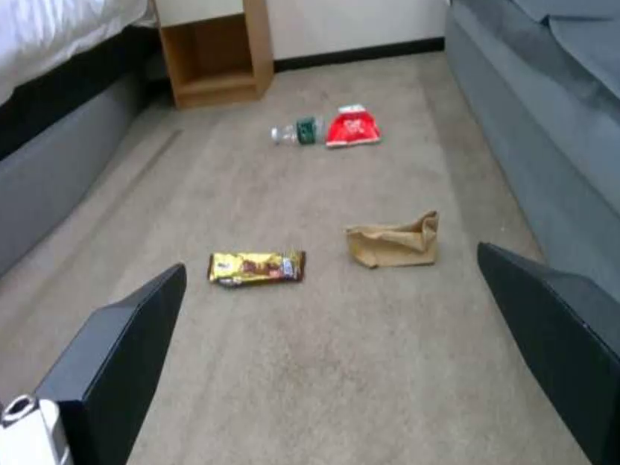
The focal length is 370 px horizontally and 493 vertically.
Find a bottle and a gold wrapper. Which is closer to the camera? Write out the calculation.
Bottle: at (308, 130), depth ≈ 117.2 cm
Gold wrapper: at (230, 268), depth ≈ 77.4 cm
Depths: 77.4 < 117.2
Answer: gold wrapper
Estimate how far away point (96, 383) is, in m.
0.07
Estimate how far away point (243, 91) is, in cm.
159.9
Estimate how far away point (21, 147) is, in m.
0.98
